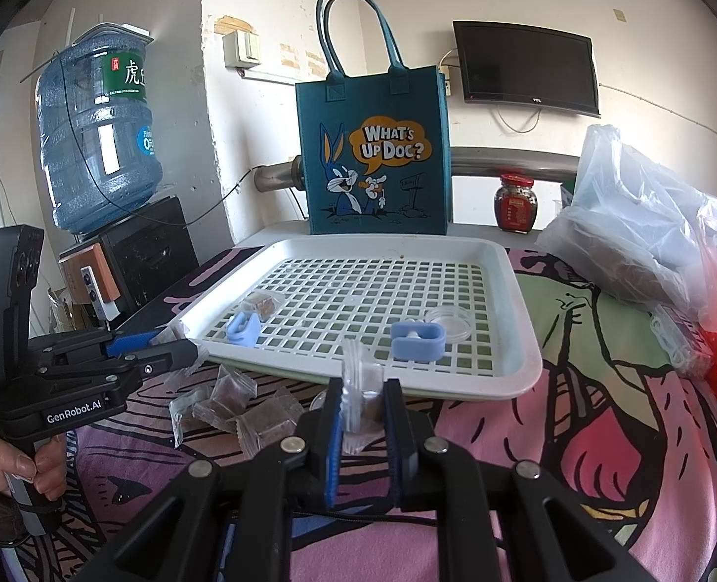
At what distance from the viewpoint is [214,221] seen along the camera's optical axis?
58.7cm

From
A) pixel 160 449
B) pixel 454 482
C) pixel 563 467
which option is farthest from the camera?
pixel 160 449

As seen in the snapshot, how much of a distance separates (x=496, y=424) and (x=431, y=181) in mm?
400

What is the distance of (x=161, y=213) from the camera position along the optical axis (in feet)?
1.625

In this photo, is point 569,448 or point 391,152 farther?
point 391,152

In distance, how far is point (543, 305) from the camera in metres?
0.276

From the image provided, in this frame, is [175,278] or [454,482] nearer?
[454,482]

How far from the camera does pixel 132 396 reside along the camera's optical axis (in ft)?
0.708

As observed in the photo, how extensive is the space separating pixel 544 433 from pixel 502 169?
19.59 inches

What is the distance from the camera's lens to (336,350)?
0.238 metres

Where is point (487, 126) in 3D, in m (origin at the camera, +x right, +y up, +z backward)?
(0.658, 0.860, -1.295)

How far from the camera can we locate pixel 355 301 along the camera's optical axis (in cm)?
30.4

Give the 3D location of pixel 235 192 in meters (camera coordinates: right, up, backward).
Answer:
(-0.263, 0.212, -0.588)

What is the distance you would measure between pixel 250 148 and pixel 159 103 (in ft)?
0.845

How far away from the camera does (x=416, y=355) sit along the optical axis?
21.2cm

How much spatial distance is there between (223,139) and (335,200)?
0.912 feet

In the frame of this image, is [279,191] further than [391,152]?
Yes

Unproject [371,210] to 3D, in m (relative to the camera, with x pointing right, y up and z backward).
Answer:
(0.023, 0.144, -0.524)

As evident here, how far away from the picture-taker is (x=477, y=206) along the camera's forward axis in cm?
149.5

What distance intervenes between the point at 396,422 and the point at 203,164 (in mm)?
635

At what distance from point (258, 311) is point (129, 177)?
0.404m

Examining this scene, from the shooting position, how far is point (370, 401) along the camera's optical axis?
0.114 metres

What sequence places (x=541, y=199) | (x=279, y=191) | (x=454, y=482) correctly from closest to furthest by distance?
1. (x=454, y=482)
2. (x=279, y=191)
3. (x=541, y=199)
